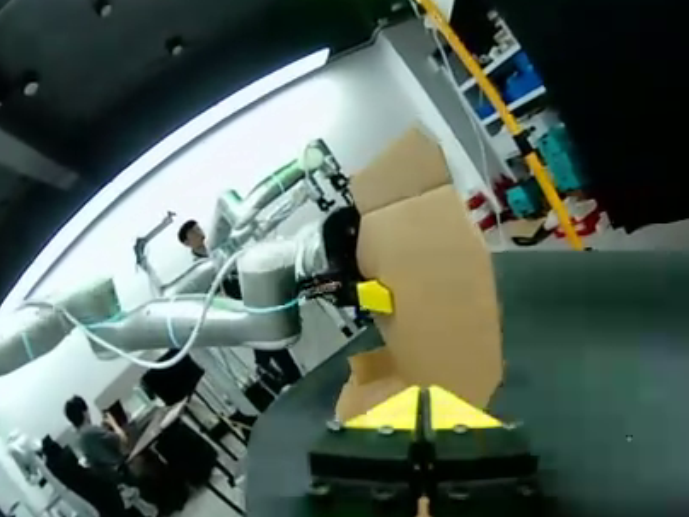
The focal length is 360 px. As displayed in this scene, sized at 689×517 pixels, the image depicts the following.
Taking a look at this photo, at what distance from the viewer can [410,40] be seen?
3307mm

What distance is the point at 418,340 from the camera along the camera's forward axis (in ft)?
0.913

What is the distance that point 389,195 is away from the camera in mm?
268

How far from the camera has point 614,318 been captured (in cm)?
31.8

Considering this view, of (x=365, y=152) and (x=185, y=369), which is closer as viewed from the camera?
(x=185, y=369)

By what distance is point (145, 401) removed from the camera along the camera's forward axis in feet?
8.204

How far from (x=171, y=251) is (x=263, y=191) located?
2.104 metres

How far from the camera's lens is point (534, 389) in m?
0.325

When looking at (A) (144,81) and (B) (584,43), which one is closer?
(B) (584,43)

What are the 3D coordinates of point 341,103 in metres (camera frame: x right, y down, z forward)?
(-0.076, -1.576, 3.425)

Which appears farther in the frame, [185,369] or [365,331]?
[185,369]

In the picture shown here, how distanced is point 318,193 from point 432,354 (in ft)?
6.987

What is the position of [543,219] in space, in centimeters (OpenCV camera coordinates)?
(158.9, -31.8, 255.0)

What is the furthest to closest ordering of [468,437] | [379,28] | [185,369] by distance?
[379,28], [185,369], [468,437]

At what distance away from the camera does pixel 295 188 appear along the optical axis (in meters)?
2.375

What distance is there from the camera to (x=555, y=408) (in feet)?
0.920

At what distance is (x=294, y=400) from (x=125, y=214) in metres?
3.123

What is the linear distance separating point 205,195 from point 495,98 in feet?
9.192

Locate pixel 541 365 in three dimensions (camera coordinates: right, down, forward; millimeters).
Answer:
(219, 126, 349)

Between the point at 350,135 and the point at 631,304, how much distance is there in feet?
11.074

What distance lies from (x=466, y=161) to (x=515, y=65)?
1.145 metres

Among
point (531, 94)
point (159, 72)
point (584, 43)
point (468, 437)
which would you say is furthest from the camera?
point (159, 72)

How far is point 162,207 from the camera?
10.068 ft
